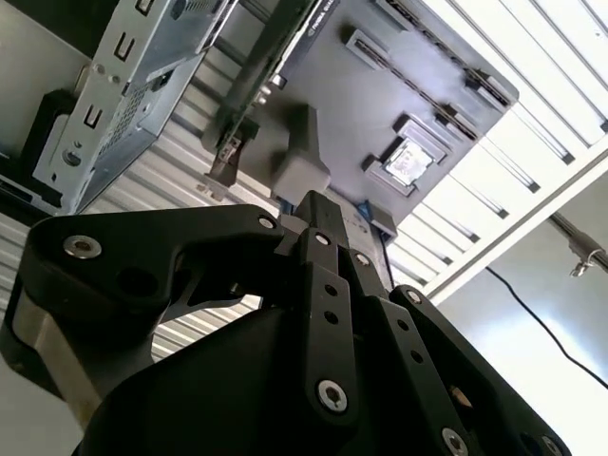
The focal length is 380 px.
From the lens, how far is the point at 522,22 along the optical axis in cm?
30.4

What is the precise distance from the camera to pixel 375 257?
32.7 centimetres

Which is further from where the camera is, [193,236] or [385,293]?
[385,293]

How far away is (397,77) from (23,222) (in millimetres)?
293

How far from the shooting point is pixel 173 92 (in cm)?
32.8

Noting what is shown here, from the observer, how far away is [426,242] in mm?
423

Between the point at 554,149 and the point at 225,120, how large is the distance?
0.32 m

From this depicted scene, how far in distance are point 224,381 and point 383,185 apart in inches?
12.86

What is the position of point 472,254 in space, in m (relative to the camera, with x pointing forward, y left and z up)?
(0.432, -0.196, -0.031)

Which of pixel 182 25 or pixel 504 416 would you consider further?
pixel 182 25

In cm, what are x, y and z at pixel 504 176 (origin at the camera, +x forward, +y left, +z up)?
(37.9, -20.5, 5.2)

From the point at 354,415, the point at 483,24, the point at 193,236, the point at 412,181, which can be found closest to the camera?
the point at 354,415

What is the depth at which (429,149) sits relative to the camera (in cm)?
34.9

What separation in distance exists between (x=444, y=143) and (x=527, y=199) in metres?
0.12

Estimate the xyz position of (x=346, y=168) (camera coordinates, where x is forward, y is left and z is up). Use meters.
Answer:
(0.367, -0.042, 0.057)

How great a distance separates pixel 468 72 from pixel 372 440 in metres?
0.32

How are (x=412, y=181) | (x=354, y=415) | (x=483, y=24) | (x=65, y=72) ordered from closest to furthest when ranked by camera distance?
(x=354, y=415) → (x=65, y=72) → (x=483, y=24) → (x=412, y=181)

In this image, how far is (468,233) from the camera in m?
0.42

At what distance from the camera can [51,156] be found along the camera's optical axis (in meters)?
0.19

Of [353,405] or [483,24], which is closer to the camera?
[353,405]

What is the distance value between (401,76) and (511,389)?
0.940 ft

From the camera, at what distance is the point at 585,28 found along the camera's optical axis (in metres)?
0.31

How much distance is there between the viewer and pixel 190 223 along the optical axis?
9.4 cm
